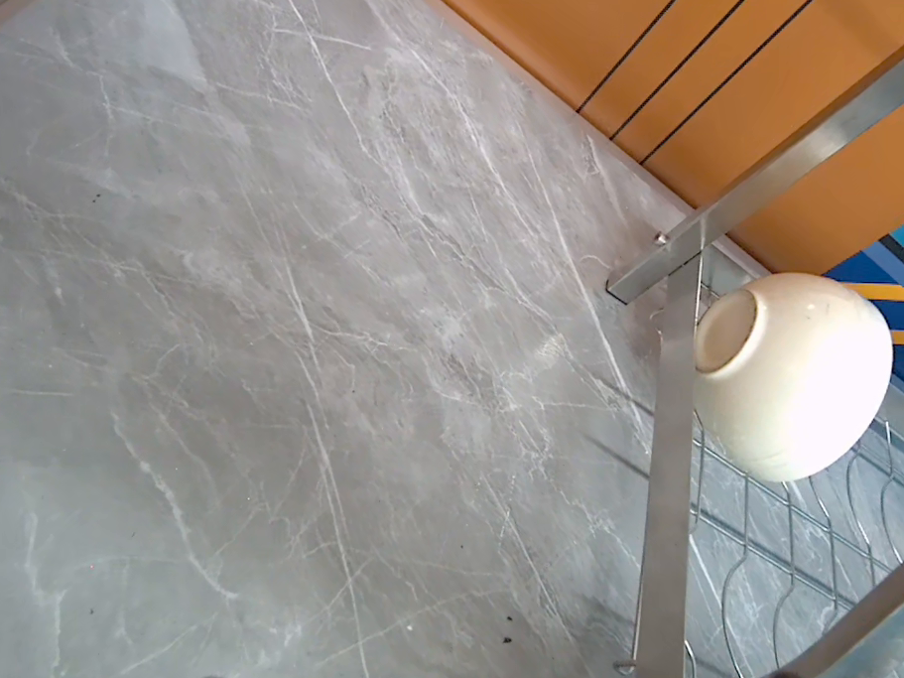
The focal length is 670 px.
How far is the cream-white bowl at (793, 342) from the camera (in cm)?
33.8
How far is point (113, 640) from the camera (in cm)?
23.3
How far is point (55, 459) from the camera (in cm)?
24.6
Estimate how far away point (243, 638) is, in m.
0.255
